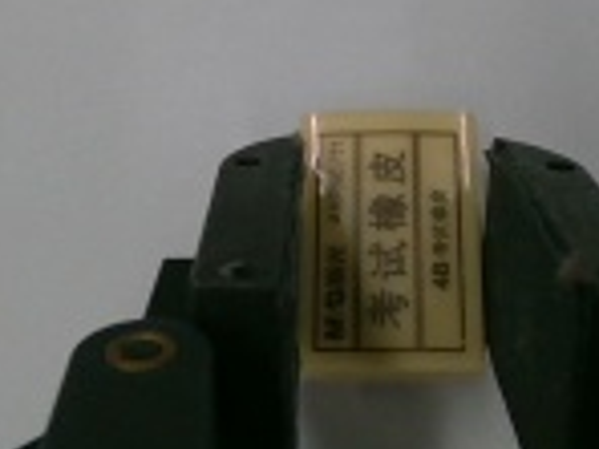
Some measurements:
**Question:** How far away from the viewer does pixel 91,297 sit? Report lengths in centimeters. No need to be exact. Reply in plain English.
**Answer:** Relative to the camera, pixel 91,297 sits at a depth of 13 centimeters.

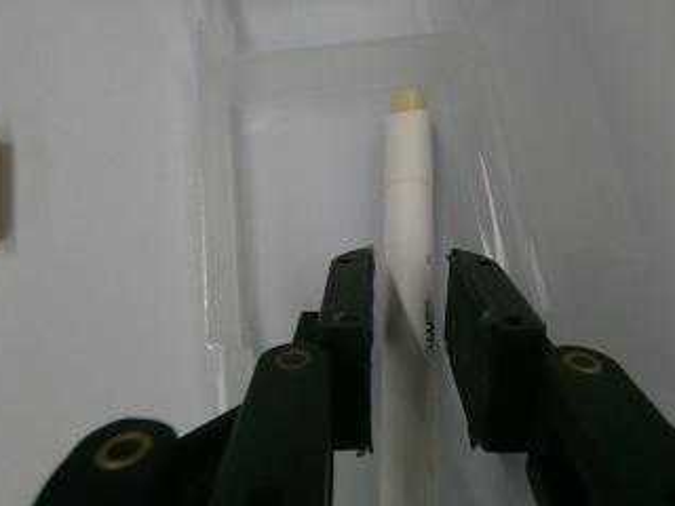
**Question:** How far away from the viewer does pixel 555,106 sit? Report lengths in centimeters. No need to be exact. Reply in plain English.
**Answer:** Relative to the camera, pixel 555,106 sits at a depth of 13 centimeters.

